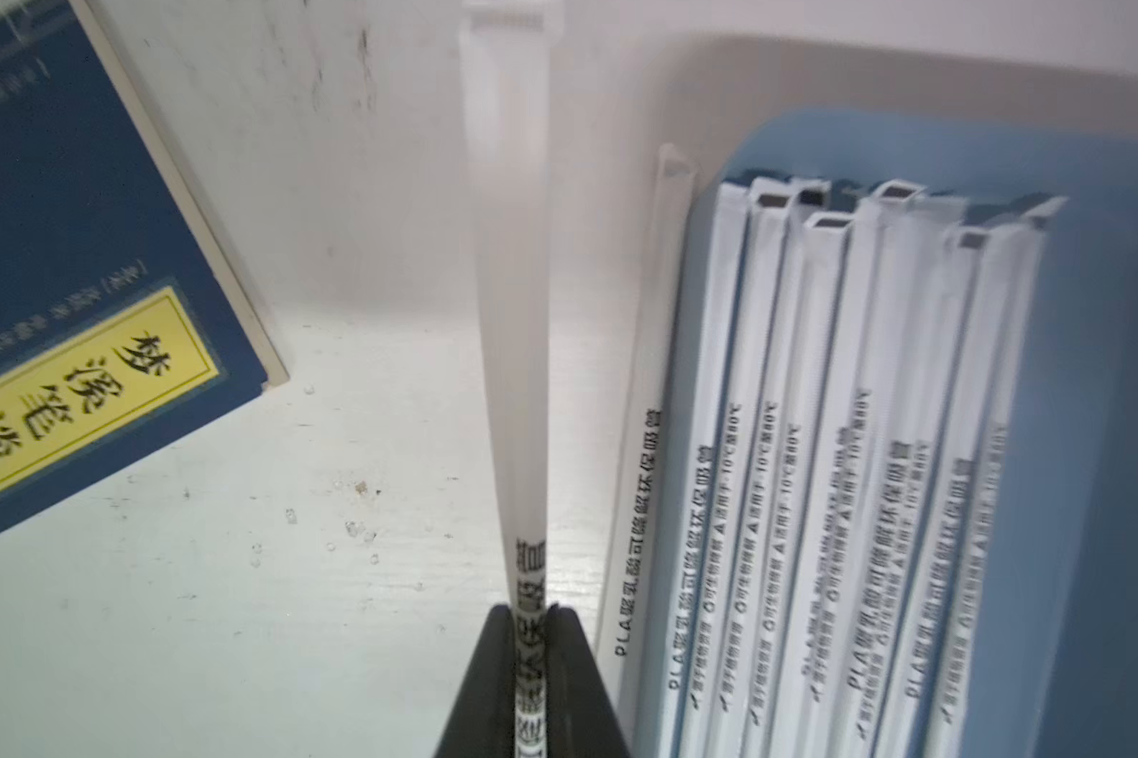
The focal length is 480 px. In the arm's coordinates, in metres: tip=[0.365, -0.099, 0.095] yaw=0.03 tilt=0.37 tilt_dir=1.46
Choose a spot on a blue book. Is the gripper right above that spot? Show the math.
Blue book: at (64, 332)
Where the gripper would land: (544, 630)
Offset right in the picture: about -0.151 m
Offset up in the picture: about 0.053 m
Picture right, in the arm's axes = (cos(yaw), sin(yaw)) = (cos(0.03), sin(0.03)) = (1.000, 0.030)
Picture up, in the arm's axes = (-sin(yaw), cos(yaw)) = (-0.030, 1.000)
Move = offset right * picture right + offset up * picture up = -0.151 * (1.000, 0.030) + 0.053 * (-0.030, 1.000) = (-0.153, 0.048) m
Target = tip + move = (0.365, -0.099) + (-0.153, 0.048) = (0.212, -0.051) m
Length of the move = sqrt((-0.153)^2 + 0.048^2) = 0.160 m
Lined up (within 0.02 m)? 0.160 >= 0.02, so no
